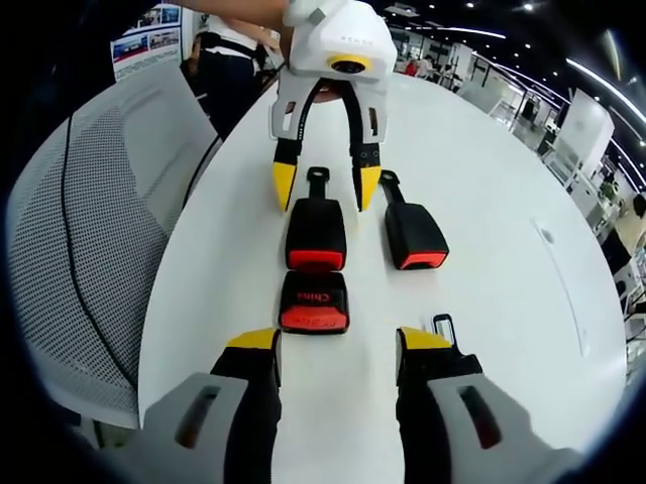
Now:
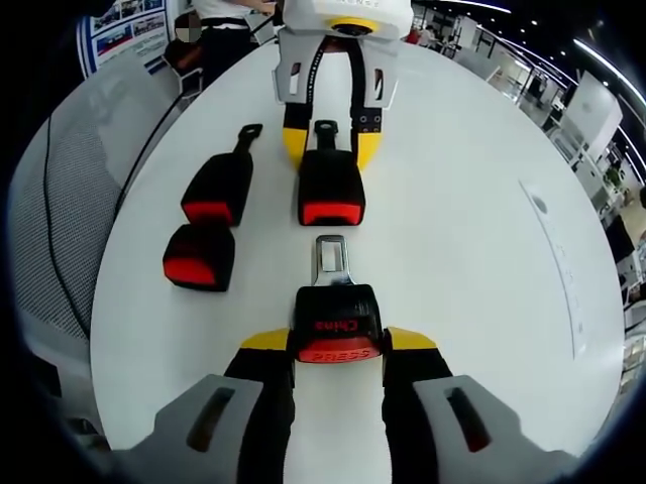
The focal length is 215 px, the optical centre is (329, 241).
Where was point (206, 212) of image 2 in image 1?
[311, 256]
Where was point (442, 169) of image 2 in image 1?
[476, 216]
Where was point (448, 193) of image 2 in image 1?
[483, 236]
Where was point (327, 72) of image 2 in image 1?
hidden
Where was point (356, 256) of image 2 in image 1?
[435, 293]
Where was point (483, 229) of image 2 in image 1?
[509, 263]
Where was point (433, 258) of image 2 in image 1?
[482, 290]
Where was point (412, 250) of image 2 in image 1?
[468, 285]
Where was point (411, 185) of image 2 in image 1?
[458, 231]
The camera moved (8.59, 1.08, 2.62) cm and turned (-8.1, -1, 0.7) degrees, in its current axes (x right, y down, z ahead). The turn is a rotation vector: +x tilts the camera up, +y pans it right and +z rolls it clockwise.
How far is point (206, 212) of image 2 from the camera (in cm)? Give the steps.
Same point in image 1: (311, 256)
Lens distortion: too large to triangulate
Depth by eye ≈ 14.9 cm
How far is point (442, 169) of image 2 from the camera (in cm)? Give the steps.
Same point in image 1: (476, 216)
Lens distortion: too large to triangulate
Depth by eye ≈ 23.0 cm
